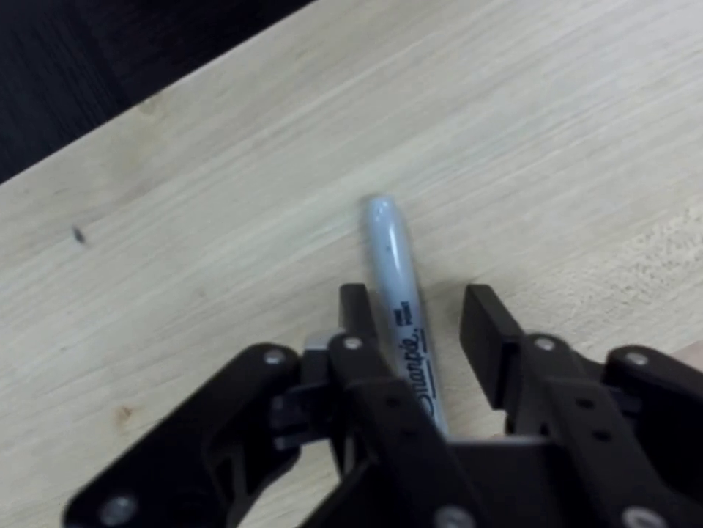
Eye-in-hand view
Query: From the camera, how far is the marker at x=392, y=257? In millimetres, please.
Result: 169 millimetres
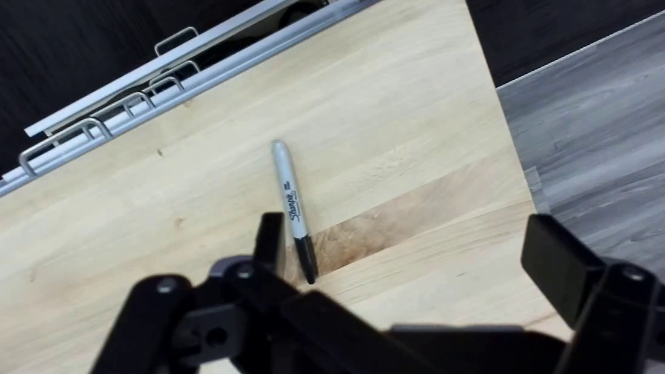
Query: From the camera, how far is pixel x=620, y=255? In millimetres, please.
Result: 1455 millimetres
